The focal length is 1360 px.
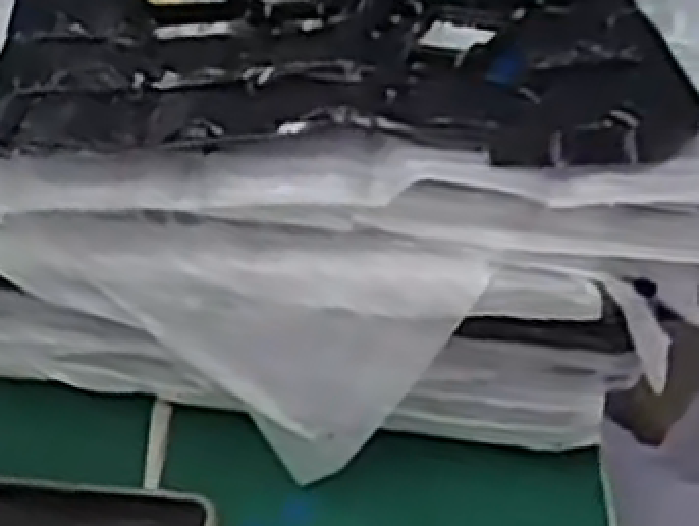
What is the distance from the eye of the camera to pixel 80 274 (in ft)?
1.646

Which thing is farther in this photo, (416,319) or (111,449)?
(111,449)

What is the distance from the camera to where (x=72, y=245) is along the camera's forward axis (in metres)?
0.499

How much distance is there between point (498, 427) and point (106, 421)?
159 mm

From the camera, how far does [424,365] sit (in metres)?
0.499

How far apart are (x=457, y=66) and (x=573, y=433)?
0.142 meters

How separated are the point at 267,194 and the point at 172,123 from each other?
42mm

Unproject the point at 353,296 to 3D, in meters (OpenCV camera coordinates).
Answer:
(0.001, 0.012, 0.489)

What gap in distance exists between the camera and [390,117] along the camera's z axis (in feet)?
1.528

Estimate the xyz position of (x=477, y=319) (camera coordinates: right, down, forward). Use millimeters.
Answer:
(45, 20, 491)

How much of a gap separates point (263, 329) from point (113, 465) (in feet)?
0.361

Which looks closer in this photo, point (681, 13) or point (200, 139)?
point (200, 139)

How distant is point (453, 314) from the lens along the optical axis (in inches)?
19.22

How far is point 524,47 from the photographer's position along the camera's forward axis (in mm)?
516

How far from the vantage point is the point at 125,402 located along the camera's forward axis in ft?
1.818

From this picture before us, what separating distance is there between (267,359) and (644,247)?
0.453 feet

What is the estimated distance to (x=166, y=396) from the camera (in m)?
0.548

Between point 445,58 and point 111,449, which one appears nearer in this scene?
point 445,58

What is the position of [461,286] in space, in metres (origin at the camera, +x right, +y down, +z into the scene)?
(0.039, 0.008, 0.484)

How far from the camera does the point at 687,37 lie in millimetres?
525

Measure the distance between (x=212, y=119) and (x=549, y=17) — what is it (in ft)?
0.475
